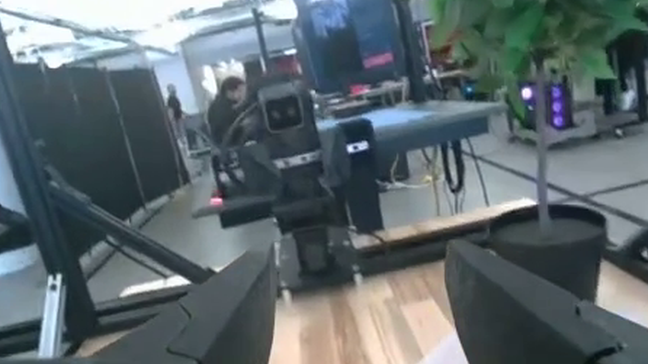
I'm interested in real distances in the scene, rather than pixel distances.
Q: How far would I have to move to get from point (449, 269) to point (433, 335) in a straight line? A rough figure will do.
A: 46 centimeters
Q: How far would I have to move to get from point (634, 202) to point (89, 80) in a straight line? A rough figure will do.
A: 414 centimeters
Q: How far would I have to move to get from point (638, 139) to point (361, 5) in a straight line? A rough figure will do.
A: 421 centimeters
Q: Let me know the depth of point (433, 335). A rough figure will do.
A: 53 centimeters
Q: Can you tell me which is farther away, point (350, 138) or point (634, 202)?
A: Point (634, 202)
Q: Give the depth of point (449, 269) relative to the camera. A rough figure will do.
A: 10 centimeters
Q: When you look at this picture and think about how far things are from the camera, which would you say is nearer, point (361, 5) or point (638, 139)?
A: Point (361, 5)
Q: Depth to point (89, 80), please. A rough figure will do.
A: 390 centimeters
